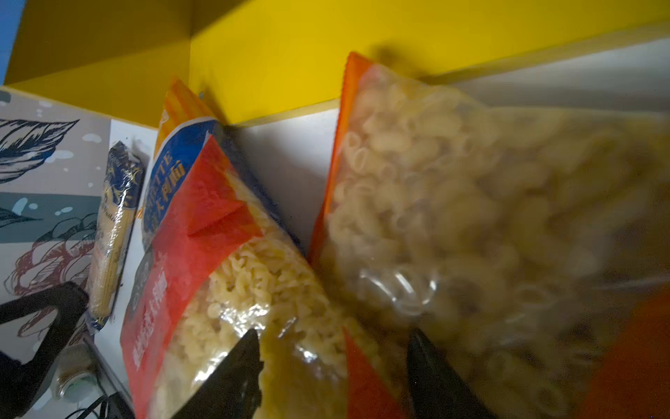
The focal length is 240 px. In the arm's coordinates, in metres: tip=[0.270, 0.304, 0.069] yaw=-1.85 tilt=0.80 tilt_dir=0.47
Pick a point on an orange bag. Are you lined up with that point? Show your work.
Orange bag: at (471, 203)
Going straight down, the gripper lands at: (331, 340)
Error right in the picture ≈ 0.050 m
Error up in the picture ≈ 0.050 m
Picture right, in the arm's axes = (cos(yaw), sin(yaw)) = (cos(-1.85), sin(-1.85)) = (-0.276, -0.961)
Picture up, in the arm's axes = (-sin(yaw), cos(yaw)) = (0.961, -0.276)
Move = error right × picture right + error up × picture up = 0.050 × (-0.276, -0.961) + 0.050 × (0.961, -0.276) = (0.034, -0.062) m
Target = tip + move = (0.270, 0.304) + (0.034, -0.062) = (0.304, 0.242) m
Distance to move = √(0.034² + (-0.062)²) = 0.071 m
Lined up (within 0.02 m)? 0.071 ≥ 0.02, so no
